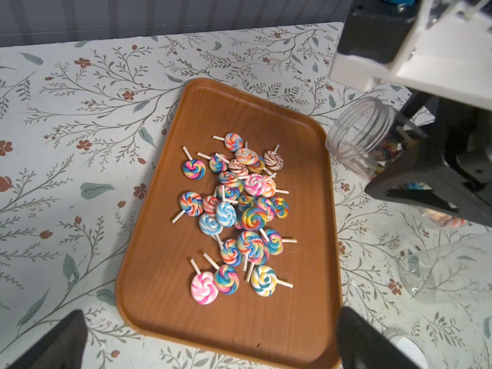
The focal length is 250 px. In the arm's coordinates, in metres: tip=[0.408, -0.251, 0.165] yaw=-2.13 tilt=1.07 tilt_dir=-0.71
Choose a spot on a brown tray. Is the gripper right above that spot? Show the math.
Brown tray: at (161, 316)
Where the gripper would land: (165, 338)
Gap right in the picture ≈ -0.005 m
Gap up in the picture ≈ 0.016 m
Picture right, in the arm's axes = (cos(yaw), sin(yaw)) = (cos(-2.13), sin(-2.13)) = (-0.531, -0.848)
Picture up, in the arm's axes = (-sin(yaw), cos(yaw)) = (0.848, -0.531)
Move = gap right × picture right + gap up × picture up = -0.005 × (-0.531, -0.848) + 0.016 × (0.848, -0.531) = (0.016, -0.004) m
New position = tip + move = (0.408, -0.251) + (0.016, -0.004) = (0.424, -0.255) m
Distance to move = √(0.016² + (-0.004)²) = 0.016 m
Lined up (within 0.02 m)? 0.016 < 0.02, so yes
